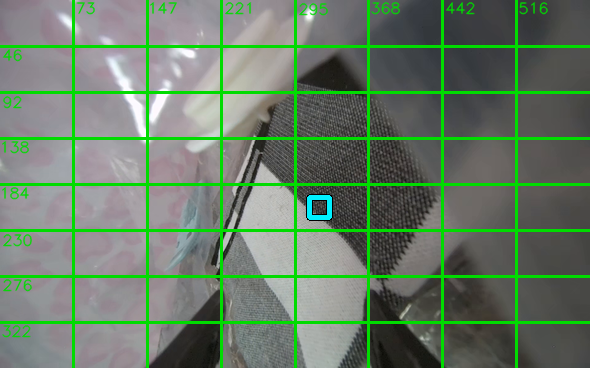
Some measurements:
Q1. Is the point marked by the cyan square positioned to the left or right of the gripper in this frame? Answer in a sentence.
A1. The point marked by the cyan square lies to the gripper's right.

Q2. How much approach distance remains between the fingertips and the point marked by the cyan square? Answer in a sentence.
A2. Projected onto the approach axis, the distance from the fingertips to the point marked by the cyan square comes to 7.9 cm.

